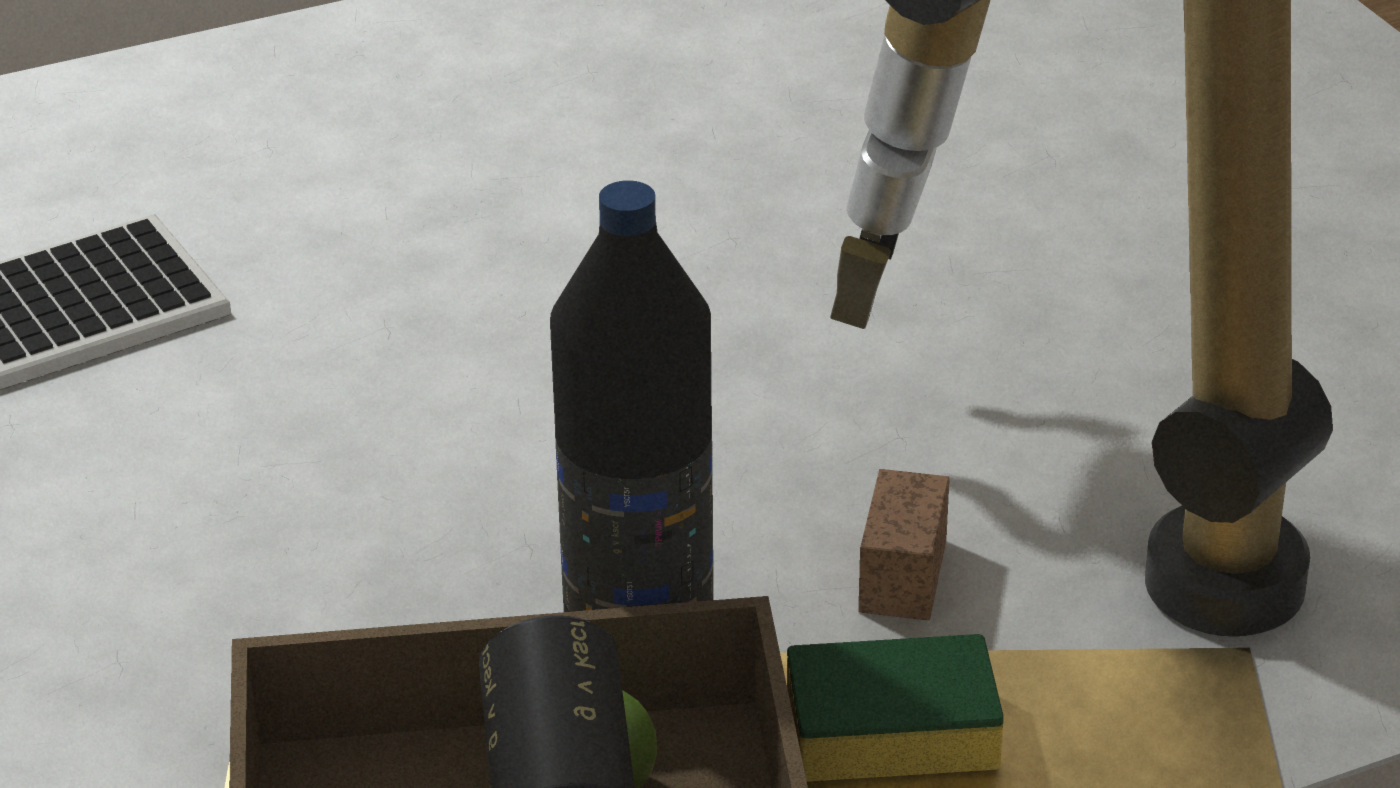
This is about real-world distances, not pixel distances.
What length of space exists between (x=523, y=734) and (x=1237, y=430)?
0.45 m

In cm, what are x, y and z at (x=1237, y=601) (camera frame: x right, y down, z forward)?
(31.4, 12.1, 176.1)

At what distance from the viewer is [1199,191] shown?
5.417ft

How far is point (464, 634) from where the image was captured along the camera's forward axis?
5.502 feet

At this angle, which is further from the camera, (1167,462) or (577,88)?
(577,88)

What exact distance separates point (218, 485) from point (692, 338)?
42.6 cm

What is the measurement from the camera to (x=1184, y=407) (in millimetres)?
1723

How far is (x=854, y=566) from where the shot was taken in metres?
1.84

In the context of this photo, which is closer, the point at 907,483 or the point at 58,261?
the point at 907,483

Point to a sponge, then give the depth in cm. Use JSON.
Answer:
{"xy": [895, 707], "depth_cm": 167.3}

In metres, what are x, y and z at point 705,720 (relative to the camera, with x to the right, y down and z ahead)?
(0.003, 0.186, 1.720)

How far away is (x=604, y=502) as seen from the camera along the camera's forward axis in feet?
5.47

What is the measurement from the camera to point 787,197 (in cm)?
217.8

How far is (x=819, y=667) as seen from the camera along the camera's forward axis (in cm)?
170.0

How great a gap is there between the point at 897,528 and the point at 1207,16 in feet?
1.22

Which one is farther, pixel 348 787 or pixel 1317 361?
pixel 1317 361

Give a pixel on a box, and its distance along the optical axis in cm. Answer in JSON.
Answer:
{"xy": [903, 544], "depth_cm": 177.4}

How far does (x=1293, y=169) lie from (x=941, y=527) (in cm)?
54.7

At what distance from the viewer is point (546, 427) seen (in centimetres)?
195.6
